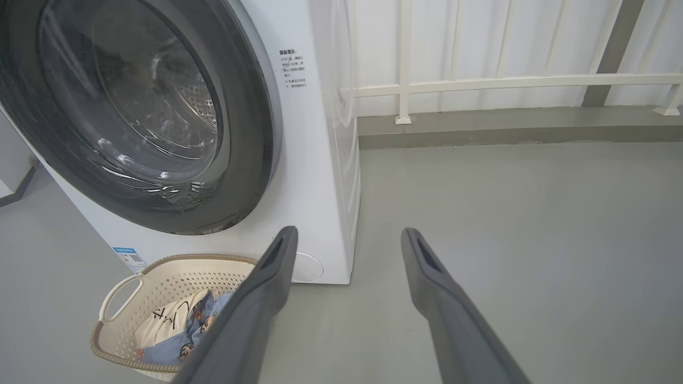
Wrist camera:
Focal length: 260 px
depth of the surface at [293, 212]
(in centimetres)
48.6
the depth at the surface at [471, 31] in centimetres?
102.9
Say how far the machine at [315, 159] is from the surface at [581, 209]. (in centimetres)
78.7
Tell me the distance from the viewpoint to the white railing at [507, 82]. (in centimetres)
106.9
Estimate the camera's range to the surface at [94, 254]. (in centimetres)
81.5
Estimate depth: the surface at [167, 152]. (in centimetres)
50.6
